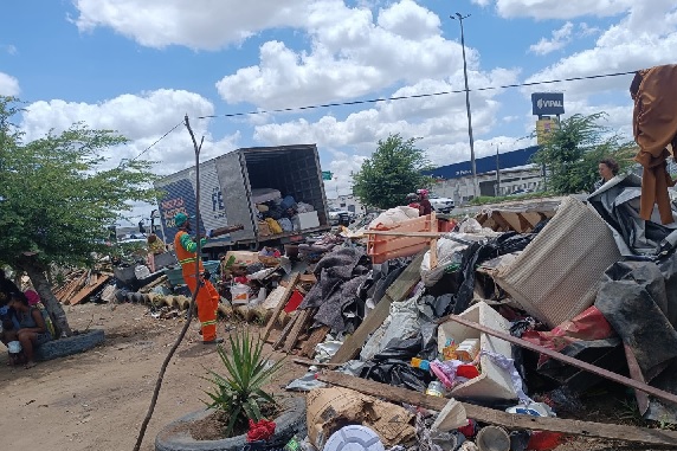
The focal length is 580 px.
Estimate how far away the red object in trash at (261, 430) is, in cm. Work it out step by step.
Edges: (247, 431), (275, 431)
Real span ≈ 19.8 cm
Span in pixels = 275 - 247 = 28 px
Distance = focal length × real span / span in pixels = 580 × 19.8 / 28 = 410.1 cm
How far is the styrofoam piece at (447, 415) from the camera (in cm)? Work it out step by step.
Edges: (432, 424), (468, 424)
Real span ≈ 24.9 cm
Span in pixels = 468 - 432 = 36 px
Distance = focal length × real span / span in pixels = 580 × 24.9 / 36 = 401.2 cm
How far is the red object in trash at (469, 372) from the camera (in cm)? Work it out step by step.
Edges: (455, 371), (480, 372)
Real span ≈ 19.1 cm
Span in pixels = √((480 - 455)² + (372 - 371)²) = 25 px
Distance = focal length × real span / span in pixels = 580 × 19.1 / 25 = 443.1 cm
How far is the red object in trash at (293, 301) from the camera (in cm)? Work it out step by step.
Edges: (300, 291), (287, 313)
Real span ≈ 37.3 cm
Span in pixels = √((300 - 287)² + (313 - 291)²) = 26 px
Distance = focal length × real span / span in pixels = 580 × 37.3 / 26 = 832.1 cm
